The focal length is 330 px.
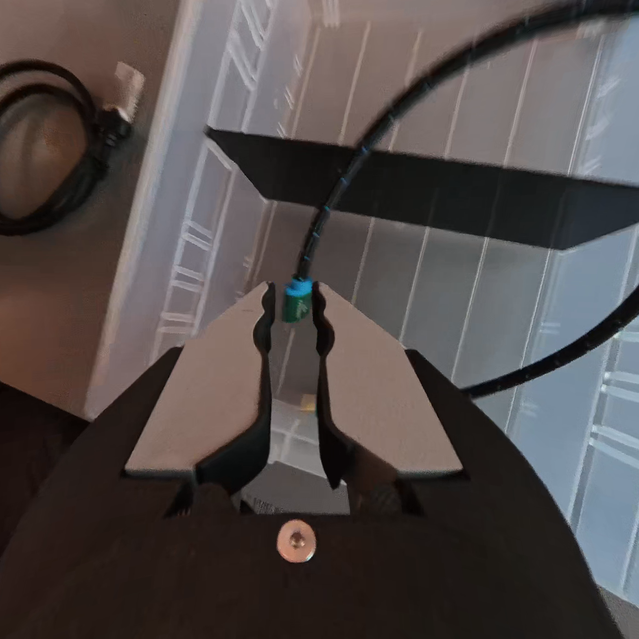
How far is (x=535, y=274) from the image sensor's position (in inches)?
8.02

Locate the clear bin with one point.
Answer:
[197,138]

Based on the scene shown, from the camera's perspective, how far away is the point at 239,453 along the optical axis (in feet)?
0.222

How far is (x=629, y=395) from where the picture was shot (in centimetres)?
13.9

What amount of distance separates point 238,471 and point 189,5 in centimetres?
17.5

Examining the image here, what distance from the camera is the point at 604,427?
0.481 ft

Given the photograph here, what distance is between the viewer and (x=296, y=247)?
0.224 meters

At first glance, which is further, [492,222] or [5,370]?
[5,370]

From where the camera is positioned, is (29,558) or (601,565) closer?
(29,558)

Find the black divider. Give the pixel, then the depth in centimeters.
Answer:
(454,196), 16.5 centimeters

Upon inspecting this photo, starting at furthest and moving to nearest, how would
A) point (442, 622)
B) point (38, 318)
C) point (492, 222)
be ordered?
point (38, 318) → point (492, 222) → point (442, 622)

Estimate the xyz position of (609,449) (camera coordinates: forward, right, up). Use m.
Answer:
(0.142, 0.115, -0.052)

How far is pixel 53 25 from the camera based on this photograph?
258mm

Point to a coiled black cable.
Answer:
(22, 145)

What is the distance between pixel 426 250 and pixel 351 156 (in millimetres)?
92

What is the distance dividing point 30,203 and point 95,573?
12.83 inches

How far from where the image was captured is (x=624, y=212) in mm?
143

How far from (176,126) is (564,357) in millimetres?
182

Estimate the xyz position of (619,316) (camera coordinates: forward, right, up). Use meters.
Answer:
(0.126, 0.105, 0.001)

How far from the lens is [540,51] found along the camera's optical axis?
209mm
